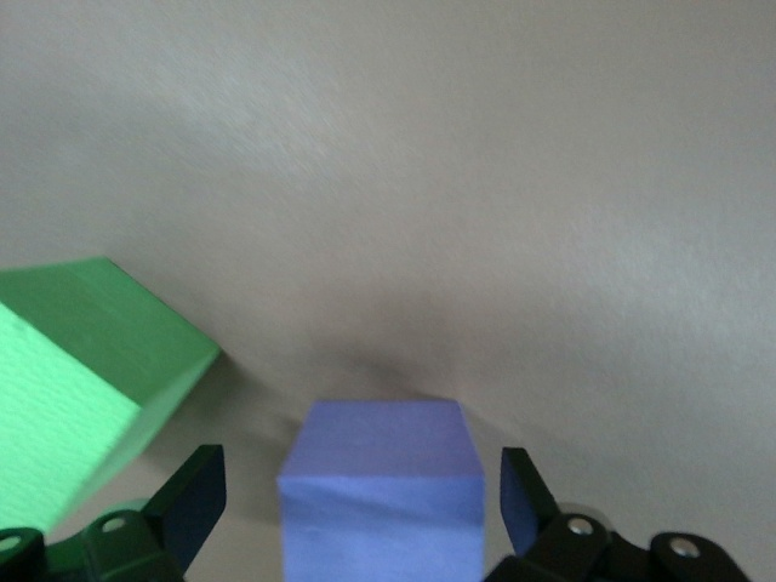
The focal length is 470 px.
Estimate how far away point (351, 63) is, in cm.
17.3
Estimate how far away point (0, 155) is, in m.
0.18
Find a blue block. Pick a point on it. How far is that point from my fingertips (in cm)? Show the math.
Where the fingertips would meet: pixel (362, 473), depth: about 16.4 cm
Blue block: pixel (381, 481), depth: about 13.2 cm
Ahead = object depth - fingertip depth = 13.2 - 16.4 = -3.2 cm
Right of the fingertips: about 0.7 cm
Down from the fingertips: about -1.0 cm
Straight-line distance = sqrt(ahead^2 + right^2 + down^2) = sqrt((-3.2)^2 + 0.7^2 + (-1.0)^2) = 3.4 cm
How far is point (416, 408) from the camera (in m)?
0.18
